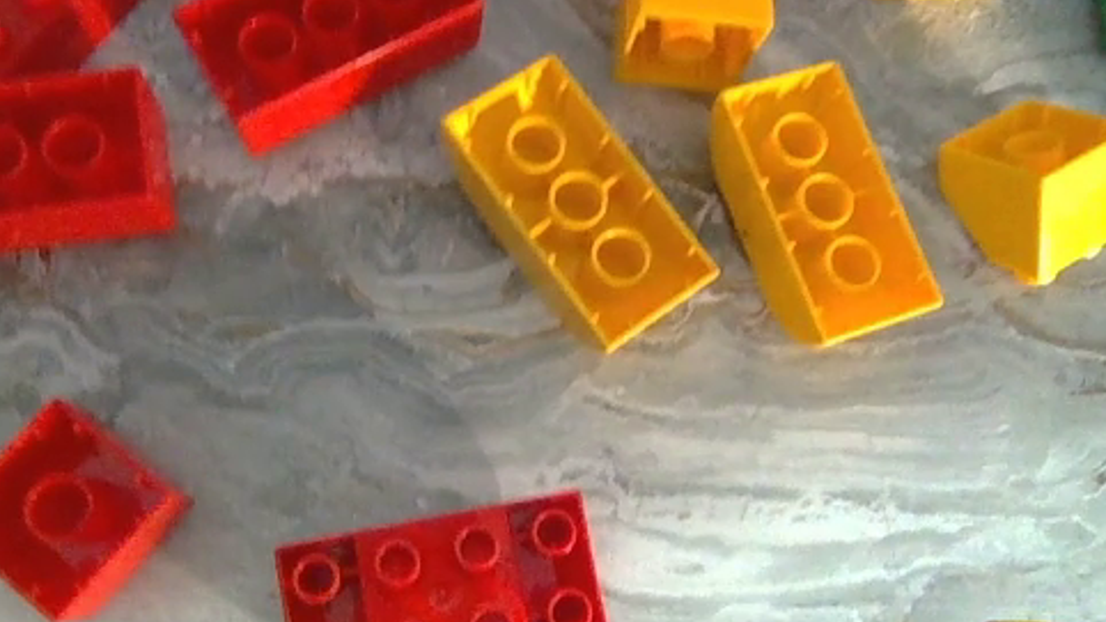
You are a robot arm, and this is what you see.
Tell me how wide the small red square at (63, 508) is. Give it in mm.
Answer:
34 mm
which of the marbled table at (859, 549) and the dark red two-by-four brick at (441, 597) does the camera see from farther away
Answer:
The marbled table
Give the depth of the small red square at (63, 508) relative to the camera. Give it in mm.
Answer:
176 mm
